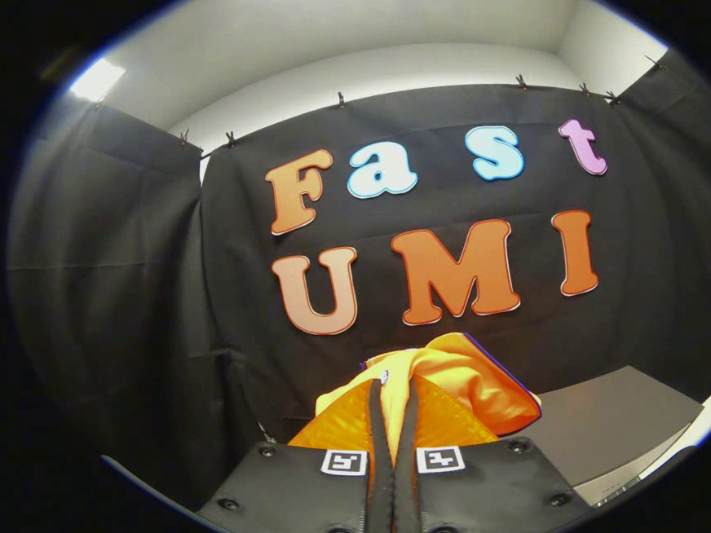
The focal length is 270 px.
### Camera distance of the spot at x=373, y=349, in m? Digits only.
0.926

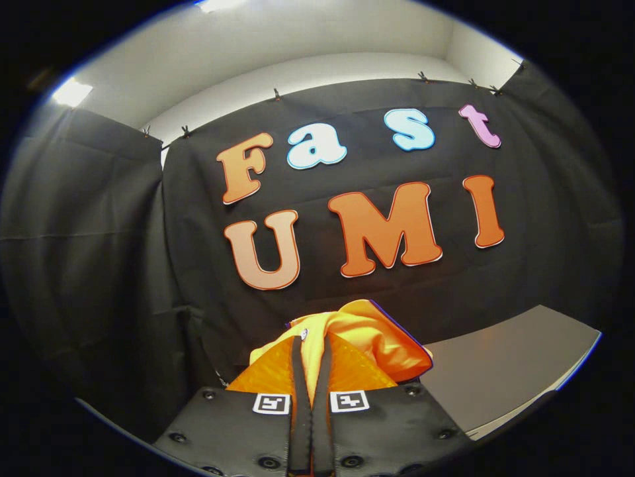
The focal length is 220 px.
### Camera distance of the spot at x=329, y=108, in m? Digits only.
0.977

